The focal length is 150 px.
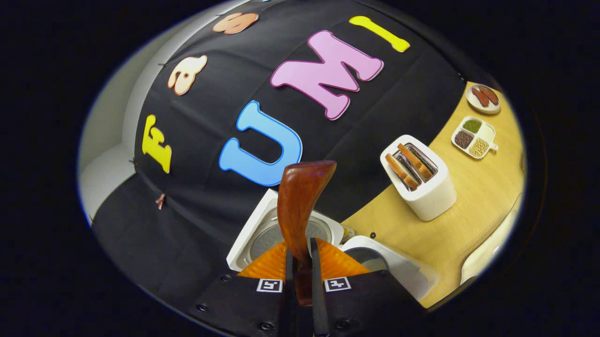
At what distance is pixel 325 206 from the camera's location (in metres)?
0.621

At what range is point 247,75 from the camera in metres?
0.421

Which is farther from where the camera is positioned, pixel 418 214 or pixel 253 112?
pixel 253 112

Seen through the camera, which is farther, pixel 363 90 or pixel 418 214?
pixel 363 90

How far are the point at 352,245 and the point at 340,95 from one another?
518mm

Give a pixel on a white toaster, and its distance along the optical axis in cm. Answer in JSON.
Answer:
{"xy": [422, 182], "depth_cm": 24.6}

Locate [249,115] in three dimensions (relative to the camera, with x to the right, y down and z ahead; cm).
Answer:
(-18.9, -23.3, 49.4)

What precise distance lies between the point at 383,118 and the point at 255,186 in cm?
58.7

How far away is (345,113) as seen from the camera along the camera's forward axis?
0.485 m

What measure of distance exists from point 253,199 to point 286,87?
506 millimetres

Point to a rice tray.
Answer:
(491, 257)

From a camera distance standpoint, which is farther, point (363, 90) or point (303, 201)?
point (363, 90)

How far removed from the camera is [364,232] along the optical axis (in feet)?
1.645

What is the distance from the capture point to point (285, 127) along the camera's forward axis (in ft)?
1.694

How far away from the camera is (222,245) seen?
0.602 m

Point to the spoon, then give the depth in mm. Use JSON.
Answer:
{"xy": [300, 201], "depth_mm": 90}

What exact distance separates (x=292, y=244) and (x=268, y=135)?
49.0cm

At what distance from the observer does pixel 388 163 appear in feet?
1.059

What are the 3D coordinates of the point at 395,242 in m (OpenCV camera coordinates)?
(0.298, 0.254, 0.353)

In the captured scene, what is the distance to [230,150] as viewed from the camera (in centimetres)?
53.1
